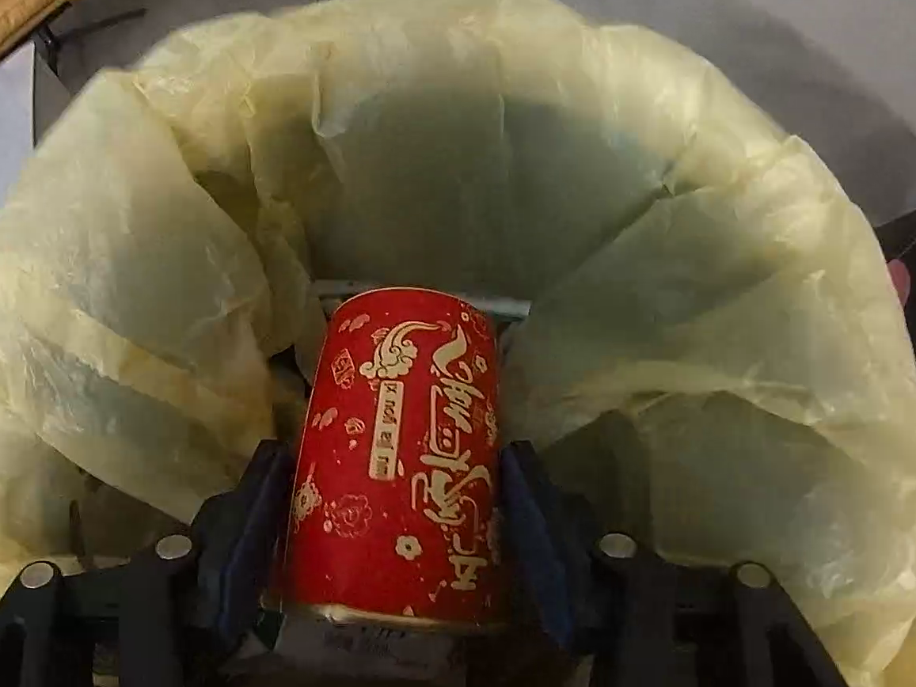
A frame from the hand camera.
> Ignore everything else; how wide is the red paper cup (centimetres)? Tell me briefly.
Measured across, the red paper cup comes to 4.4 centimetres.
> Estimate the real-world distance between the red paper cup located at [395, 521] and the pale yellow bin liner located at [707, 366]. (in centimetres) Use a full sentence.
The distance separating the red paper cup located at [395, 521] and the pale yellow bin liner located at [707, 366] is roughly 7.3 centimetres.
